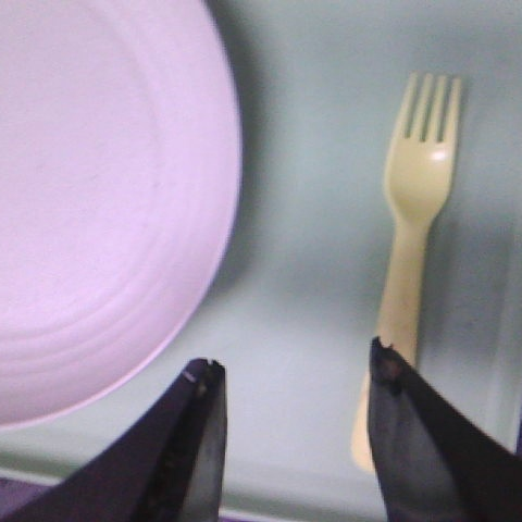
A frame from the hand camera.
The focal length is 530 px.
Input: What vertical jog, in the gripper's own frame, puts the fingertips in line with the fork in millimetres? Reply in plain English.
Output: I'd say 26 mm up.
